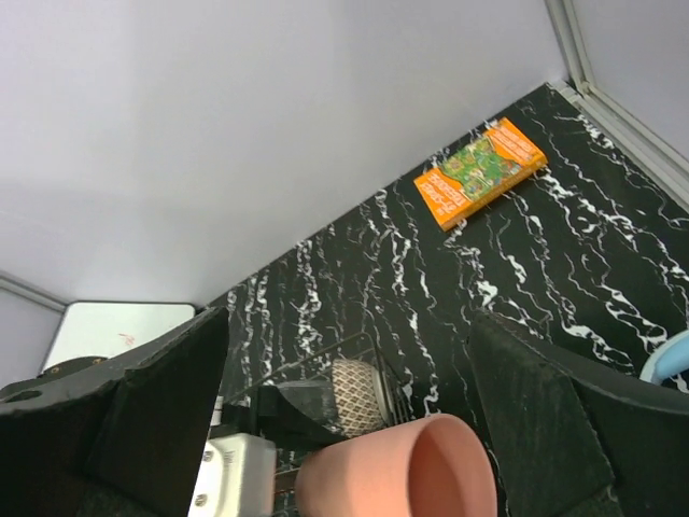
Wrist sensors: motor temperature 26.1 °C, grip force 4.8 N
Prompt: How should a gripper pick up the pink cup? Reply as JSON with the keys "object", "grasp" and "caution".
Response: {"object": "pink cup", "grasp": "close gently around the outside of the body", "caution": "avoid catching the rack or knocking nearby items"}

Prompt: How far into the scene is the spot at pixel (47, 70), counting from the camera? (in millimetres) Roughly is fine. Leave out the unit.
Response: 643

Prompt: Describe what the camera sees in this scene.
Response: A black surface with white marble-like veins stands against plain pale walls, with an orange and green box lying near the corner. Closer to the camera, a wire rack holds a beige-brown patterned item, and a pink cup lies on its side with its opening visible. Dark gripper fingers reach in from the bottom, and a light blue curved object is partly visible at the right edge.

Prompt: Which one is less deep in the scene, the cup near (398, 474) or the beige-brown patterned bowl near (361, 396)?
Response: cup

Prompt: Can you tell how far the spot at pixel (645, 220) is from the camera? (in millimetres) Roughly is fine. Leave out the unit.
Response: 539

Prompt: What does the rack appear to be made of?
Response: Thin metal wire

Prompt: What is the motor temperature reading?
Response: 26.1 °C

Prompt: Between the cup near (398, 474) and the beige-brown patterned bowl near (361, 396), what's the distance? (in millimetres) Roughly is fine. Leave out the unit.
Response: 290

